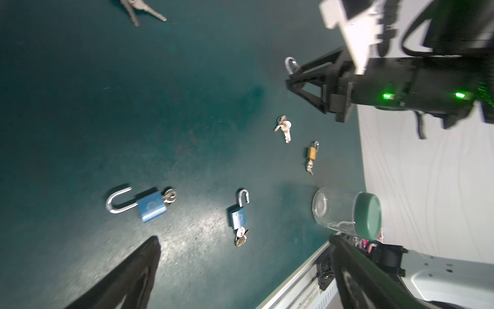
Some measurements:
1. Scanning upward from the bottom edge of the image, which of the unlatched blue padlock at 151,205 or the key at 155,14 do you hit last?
the key
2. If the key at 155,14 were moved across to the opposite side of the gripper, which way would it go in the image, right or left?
right
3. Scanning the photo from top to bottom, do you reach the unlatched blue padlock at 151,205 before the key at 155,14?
no
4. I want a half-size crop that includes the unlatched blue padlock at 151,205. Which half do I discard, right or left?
right
